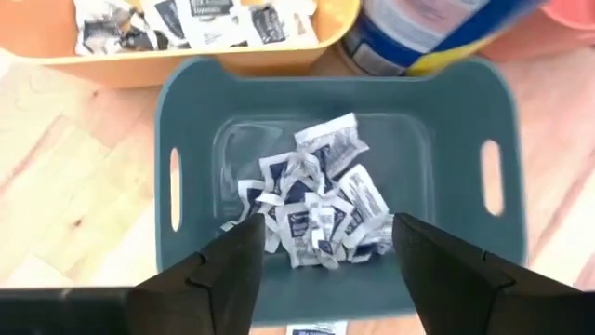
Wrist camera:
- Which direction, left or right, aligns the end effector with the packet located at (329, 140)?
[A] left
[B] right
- [B] right
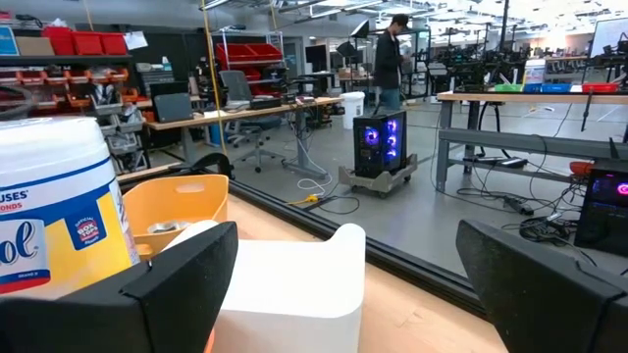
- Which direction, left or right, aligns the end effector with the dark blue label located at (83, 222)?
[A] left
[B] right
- [A] left
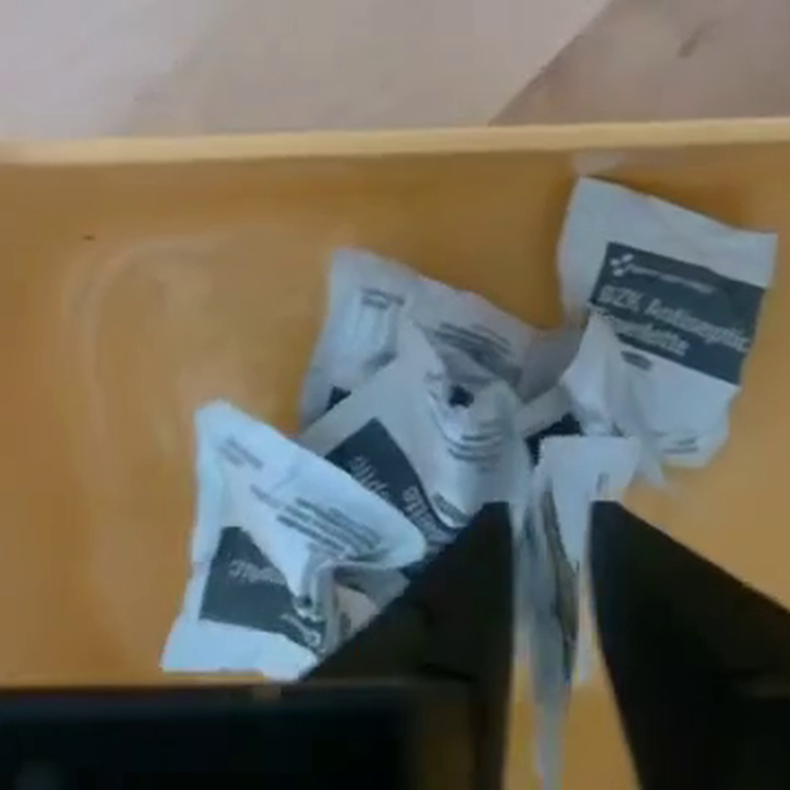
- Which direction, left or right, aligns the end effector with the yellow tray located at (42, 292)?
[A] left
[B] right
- [A] left
